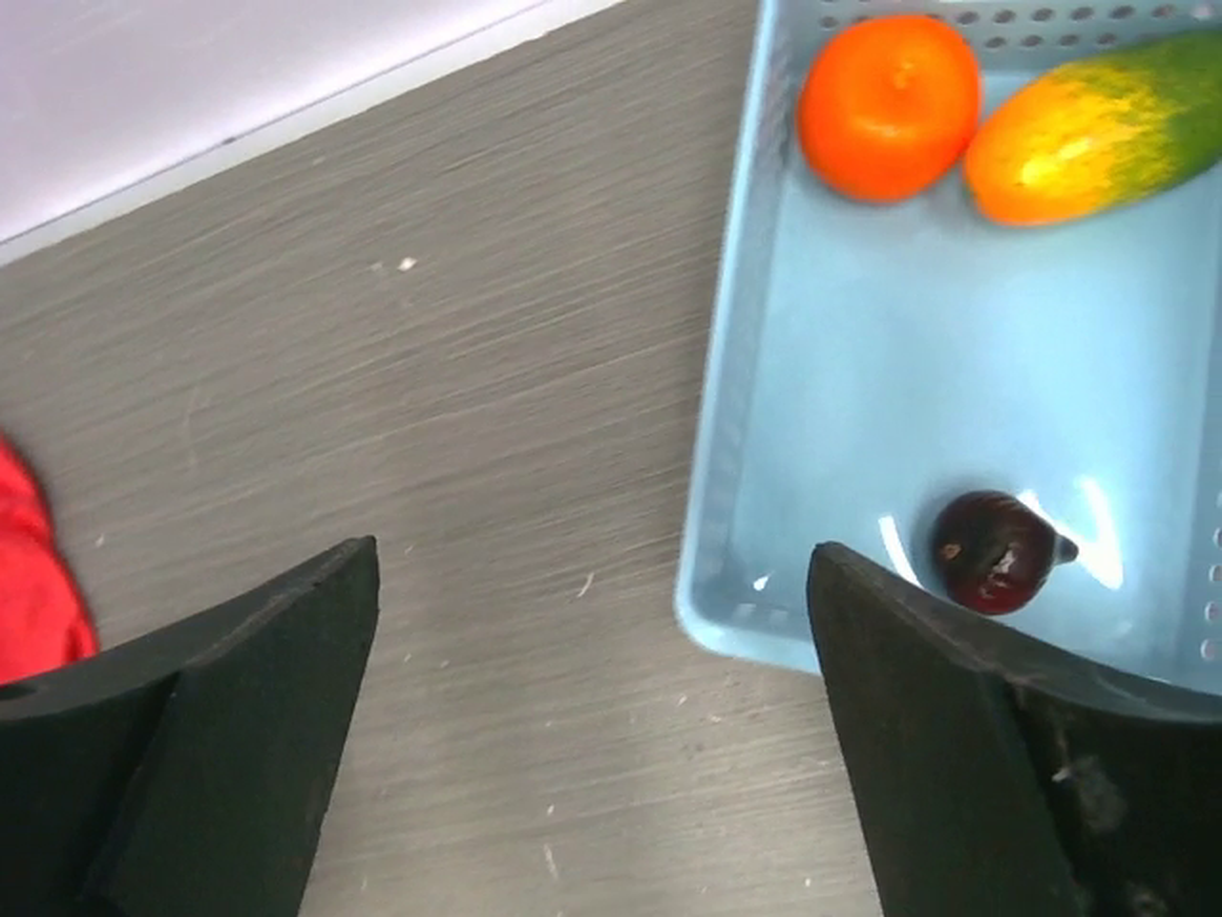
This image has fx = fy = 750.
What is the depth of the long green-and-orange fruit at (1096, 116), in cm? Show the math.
Actual size ≈ 5.8 cm
Opposite edges: (1082, 60), (1119, 205)
Apparent size = √((1119 - 1082)² + (205 - 60)²) = 150 px
Distance from the camera = focal length · actual size / apparent size = 750 · 5.8 / 150 = 29.0 cm
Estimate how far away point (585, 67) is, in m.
0.413
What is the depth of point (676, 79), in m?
0.398
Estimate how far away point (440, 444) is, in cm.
40.9
